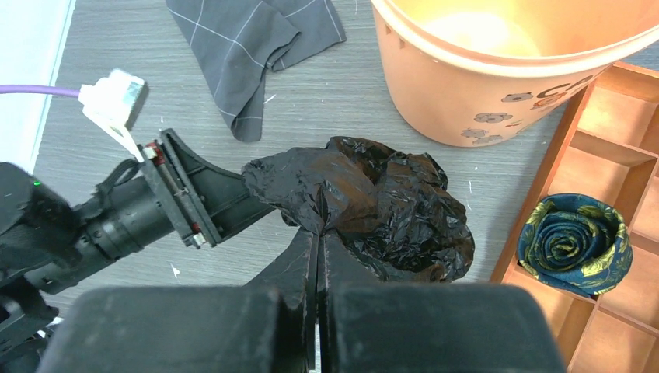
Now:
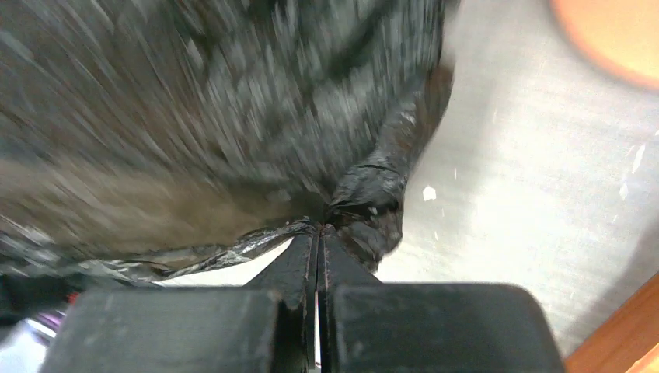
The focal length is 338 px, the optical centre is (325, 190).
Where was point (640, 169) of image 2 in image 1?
[474, 191]
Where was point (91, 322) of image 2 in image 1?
on the gripper
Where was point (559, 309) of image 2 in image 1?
hidden
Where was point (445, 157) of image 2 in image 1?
hidden
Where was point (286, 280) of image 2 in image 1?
on the gripper
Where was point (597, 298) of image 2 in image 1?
[475, 275]
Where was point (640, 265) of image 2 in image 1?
[492, 248]
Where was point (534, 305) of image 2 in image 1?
on the gripper
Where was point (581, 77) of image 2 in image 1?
[429, 145]
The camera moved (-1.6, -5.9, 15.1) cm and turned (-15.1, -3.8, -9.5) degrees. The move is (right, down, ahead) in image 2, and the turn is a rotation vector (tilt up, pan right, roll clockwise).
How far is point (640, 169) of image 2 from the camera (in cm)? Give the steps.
Match in image 1: (474, 191)
Lens distortion: small
With the camera's turn undone = (474, 191) rotated by (15.1, 3.8, 9.5) degrees = (511, 127)
Parallax in x = 511 - 640 = -129 px
Pixels from centre = 511 - 325 = 186 px
Depth = (focal length * move right - pixels from centre * move ahead) / parallax = (338 * (-1.6) - 186 * 15.1) / (-129) = (-540.8 - 2808.6) / (-129) = -3349.4 / (-129) = 26.0 cm
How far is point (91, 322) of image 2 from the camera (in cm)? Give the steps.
Match in image 1: it moves with the camera, so can't triangulate
Estimated depth: about 3.2 cm
